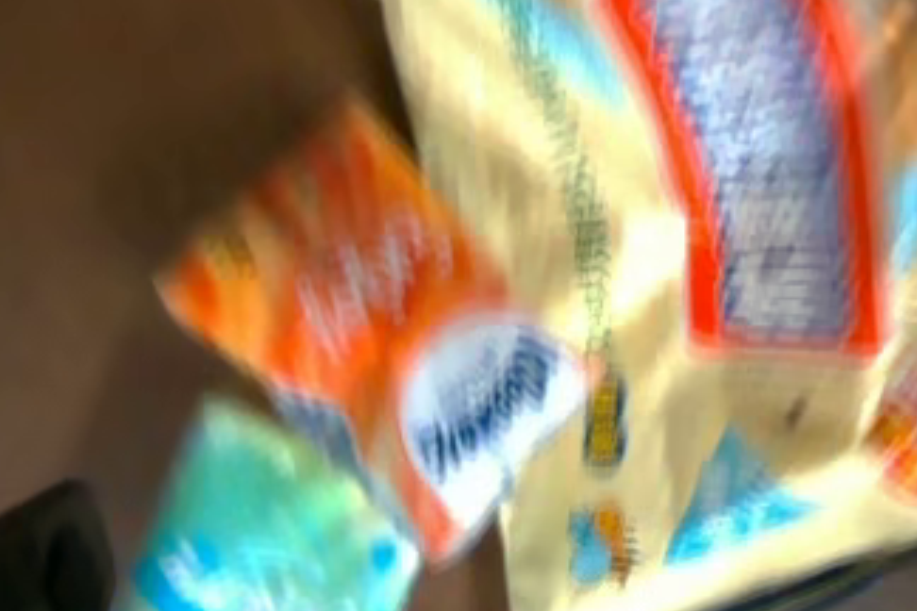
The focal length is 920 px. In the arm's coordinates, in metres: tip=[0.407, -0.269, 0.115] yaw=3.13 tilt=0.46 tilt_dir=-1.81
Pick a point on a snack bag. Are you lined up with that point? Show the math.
Snack bag: pixel (335, 284)
Where the gripper would land: (518, 387)
Error right in the picture ≈ -0.033 m
Error up in the picture ≈ 0.018 m
Picture right, in the arm's axes = (cos(yaw), sin(yaw)) = (cos(3.13), sin(3.13)) = (-1.000, 0.012)
Picture up, in the arm's axes = (-sin(yaw), cos(yaw)) = (-0.012, -1.000)
Move = error right × picture right + error up × picture up = -0.033 × (-1.000, 0.012) + 0.018 × (-0.012, -1.000) = (0.033, -0.018) m
New position = tip + move = (0.407, -0.269) + (0.033, -0.018) = (0.440, -0.287) m
Length of the move = √(0.033² + (-0.018)²) = 0.038 m
Lined up (within 0.02 m)? 0.038 ≥ 0.02, so no
